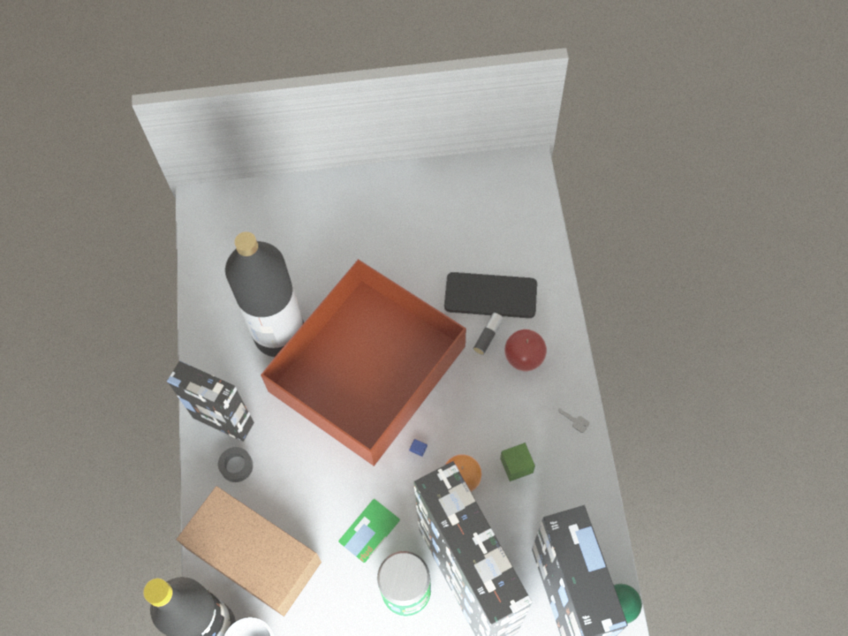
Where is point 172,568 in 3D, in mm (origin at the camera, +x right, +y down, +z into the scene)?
(-561, 559, 2244)

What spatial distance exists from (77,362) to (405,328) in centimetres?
114.3

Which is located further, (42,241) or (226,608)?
(42,241)

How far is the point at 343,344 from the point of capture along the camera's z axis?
1656 millimetres

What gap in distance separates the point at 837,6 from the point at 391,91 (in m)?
1.835

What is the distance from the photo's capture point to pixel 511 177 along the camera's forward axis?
178.9cm

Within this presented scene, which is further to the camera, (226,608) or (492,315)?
(492,315)

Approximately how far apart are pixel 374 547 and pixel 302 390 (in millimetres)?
280

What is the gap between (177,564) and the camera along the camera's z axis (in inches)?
88.49

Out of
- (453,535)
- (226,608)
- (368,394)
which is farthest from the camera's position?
(368,394)

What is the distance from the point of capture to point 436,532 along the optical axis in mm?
1298

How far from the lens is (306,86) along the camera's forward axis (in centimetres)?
159.2

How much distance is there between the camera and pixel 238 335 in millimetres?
1671

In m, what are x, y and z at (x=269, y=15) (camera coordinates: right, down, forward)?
(-0.446, -0.875, 2.909)

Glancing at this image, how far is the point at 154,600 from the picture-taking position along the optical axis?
1196mm

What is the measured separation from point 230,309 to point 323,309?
0.174 m

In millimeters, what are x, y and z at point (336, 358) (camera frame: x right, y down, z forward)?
(-144, 66, 1646)

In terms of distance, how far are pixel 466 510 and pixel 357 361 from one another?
1.472 ft

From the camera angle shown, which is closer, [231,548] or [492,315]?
[231,548]

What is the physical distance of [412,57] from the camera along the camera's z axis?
9.294 ft

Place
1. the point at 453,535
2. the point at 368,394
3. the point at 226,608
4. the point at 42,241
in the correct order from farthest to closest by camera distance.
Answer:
the point at 42,241 → the point at 368,394 → the point at 226,608 → the point at 453,535

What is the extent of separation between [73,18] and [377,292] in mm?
1750

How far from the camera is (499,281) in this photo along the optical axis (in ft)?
5.556
